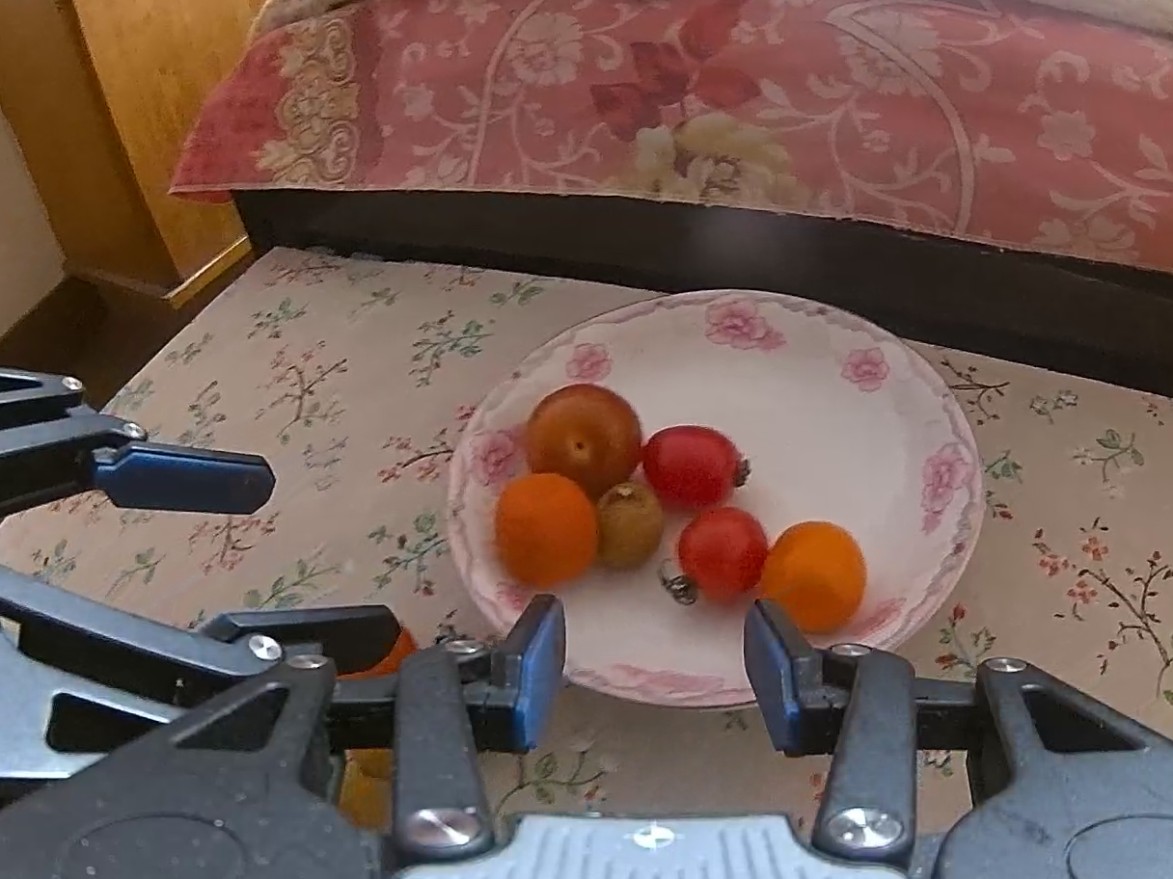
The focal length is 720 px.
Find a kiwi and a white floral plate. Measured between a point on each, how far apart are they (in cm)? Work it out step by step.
Kiwi: at (629, 523), depth ≈ 22.8 cm
White floral plate: at (801, 377), depth ≈ 28.5 cm
Offset in the image plane ≈ 8.5 cm
Depth offset = 28.5 − 22.8 = 5.7 cm
Total distance = √(offset in the image plane² + depth offset²) = √(8.5² + 5.7²) = 10.2 cm
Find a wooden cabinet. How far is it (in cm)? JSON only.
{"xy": [145, 20], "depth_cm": 54.2}
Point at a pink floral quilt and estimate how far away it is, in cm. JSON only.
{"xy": [839, 97], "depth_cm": 26.8}
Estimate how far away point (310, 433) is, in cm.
31.6
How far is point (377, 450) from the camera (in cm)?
30.4
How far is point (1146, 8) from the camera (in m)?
0.19
